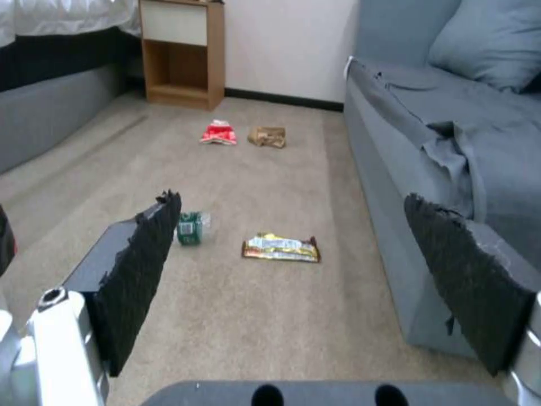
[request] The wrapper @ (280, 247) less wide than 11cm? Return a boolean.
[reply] true
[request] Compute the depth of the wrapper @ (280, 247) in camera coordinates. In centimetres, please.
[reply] 76.0cm
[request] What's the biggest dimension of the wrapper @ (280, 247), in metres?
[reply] 0.210m
